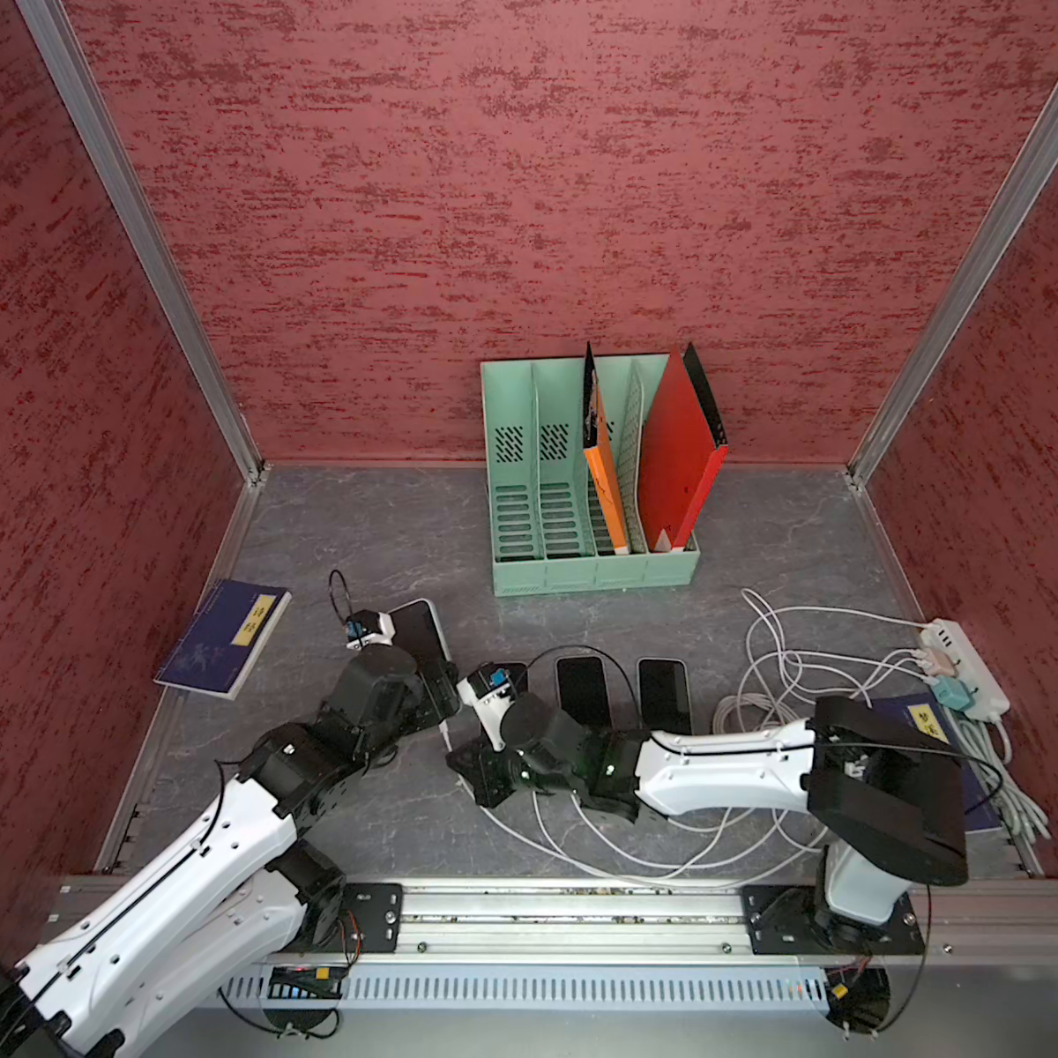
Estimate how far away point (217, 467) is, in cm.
115.4
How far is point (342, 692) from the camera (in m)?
0.587
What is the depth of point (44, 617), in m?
0.739
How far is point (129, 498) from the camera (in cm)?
89.3
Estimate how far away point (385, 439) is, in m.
1.231
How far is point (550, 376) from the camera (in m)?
1.030
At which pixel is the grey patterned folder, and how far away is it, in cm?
(634, 398), 104.9 cm
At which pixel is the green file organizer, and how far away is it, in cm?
(550, 534), 112.8 cm
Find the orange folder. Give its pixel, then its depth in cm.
(596, 445), 82.9 cm
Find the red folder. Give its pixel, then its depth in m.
(678, 486), 0.925 m
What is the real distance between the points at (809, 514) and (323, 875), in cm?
96.3
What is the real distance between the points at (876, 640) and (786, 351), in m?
0.491
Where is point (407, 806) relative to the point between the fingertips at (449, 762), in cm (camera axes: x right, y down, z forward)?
-6.0, 7.5, 4.7
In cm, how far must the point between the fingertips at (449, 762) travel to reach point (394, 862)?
14.3
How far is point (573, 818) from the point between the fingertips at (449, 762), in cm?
18.4
